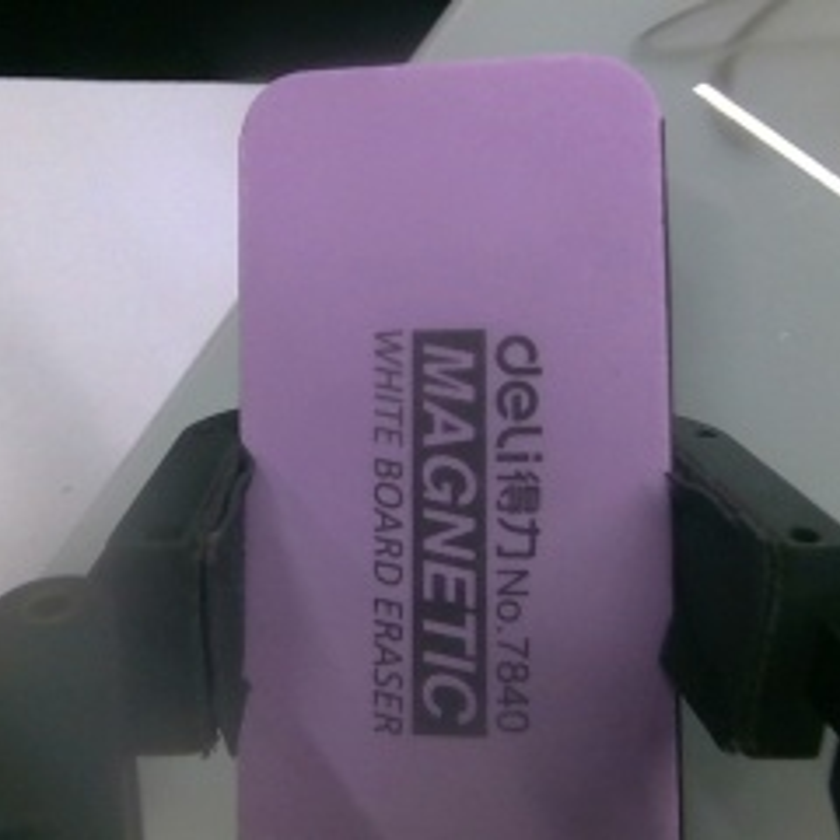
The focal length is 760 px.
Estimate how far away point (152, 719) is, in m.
0.075
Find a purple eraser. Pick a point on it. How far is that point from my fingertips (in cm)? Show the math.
Where the fingertips would meet: pixel (436, 478), depth ≈ 11.2 cm
Purple eraser: pixel (463, 708), depth ≈ 8.7 cm
Ahead = object depth - fingertip depth = 8.7 - 11.2 = -2.5 cm
Right of the fingertips ≈ 0.1 cm
Down from the fingertips ≈ 2.5 cm
Distance = sqrt(ahead^2 + right^2 + down^2) = sqrt((-2.5)^2 + 0.1^2 + 2.5^2) = 3.5 cm
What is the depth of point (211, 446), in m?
0.092
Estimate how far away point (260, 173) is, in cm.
9.3
